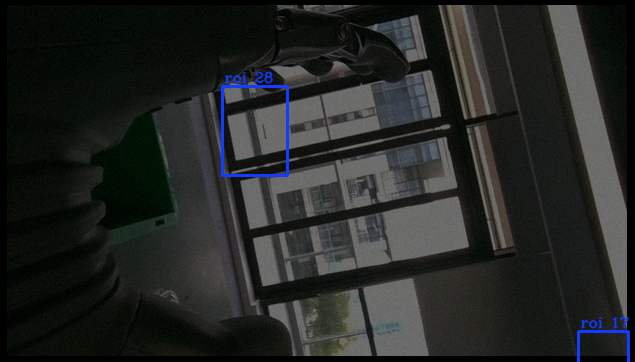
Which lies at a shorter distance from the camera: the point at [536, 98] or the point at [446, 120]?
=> The point at [536, 98].
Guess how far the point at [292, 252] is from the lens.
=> 295 centimeters.
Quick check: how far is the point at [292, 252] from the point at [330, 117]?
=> 131 centimeters.
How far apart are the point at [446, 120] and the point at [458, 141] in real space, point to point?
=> 21 centimeters.
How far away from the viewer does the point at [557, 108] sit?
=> 228 centimeters.
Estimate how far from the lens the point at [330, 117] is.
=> 295 centimeters.
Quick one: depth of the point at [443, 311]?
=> 255 centimeters.
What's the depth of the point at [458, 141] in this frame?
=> 279 centimeters.
